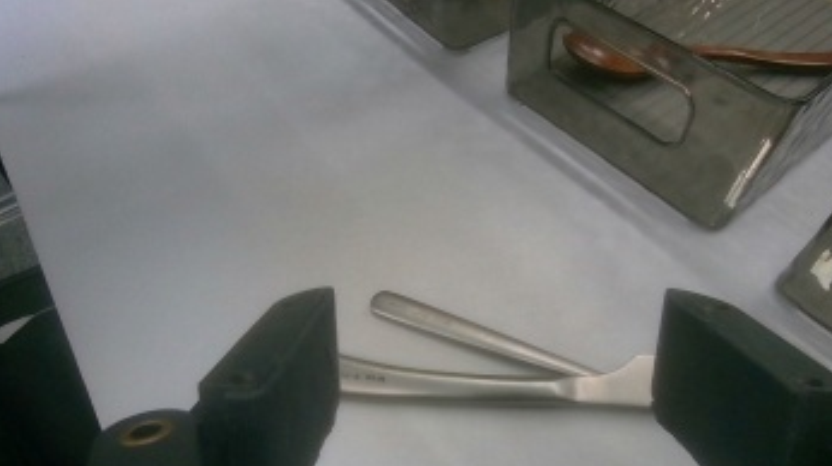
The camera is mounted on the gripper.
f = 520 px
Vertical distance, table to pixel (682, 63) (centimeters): 7.2
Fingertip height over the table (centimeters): 10.3
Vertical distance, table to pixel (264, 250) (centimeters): 0.0
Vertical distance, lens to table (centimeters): 20.1
